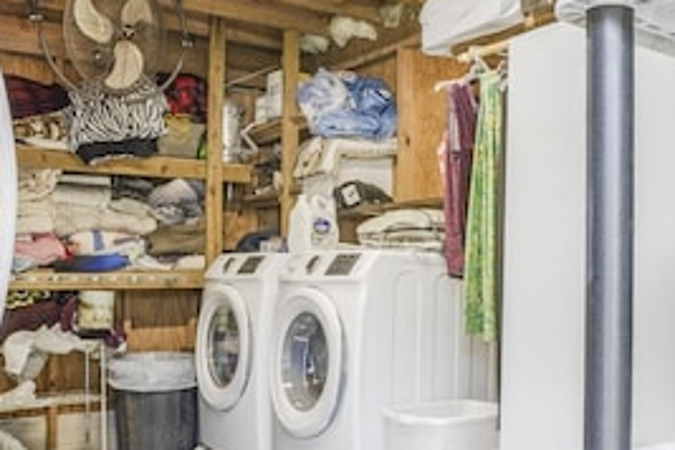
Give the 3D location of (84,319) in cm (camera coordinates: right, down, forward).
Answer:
(-141, 55, 488)

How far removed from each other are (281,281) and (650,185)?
239cm

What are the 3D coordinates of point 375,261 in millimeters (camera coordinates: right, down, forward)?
(157, 148, 3219)

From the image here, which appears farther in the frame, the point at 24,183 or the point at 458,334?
the point at 24,183

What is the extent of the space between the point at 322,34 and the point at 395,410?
3.05 meters

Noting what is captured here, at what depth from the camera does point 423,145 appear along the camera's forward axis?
452 centimetres

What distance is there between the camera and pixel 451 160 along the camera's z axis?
309 cm

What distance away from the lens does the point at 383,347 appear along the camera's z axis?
3158 millimetres

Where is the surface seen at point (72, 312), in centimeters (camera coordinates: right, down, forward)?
(-148, 51, 488)

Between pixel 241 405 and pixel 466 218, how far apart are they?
1.48 m

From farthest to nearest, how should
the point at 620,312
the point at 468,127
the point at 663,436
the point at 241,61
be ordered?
the point at 241,61 > the point at 468,127 > the point at 663,436 > the point at 620,312

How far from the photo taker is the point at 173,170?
506cm

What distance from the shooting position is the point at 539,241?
1786 millimetres

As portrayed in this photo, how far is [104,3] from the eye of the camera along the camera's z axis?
437cm

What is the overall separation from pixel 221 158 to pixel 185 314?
106 cm

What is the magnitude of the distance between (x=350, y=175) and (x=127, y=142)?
1.21m

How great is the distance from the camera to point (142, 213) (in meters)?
5.15

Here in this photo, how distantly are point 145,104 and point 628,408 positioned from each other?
4331 millimetres

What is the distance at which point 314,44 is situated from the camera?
5419mm

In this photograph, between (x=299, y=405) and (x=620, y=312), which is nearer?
(x=620, y=312)

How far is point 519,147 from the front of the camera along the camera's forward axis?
1860mm

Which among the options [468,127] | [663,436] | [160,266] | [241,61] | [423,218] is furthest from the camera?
[241,61]

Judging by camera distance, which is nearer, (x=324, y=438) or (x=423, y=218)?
(x=324, y=438)
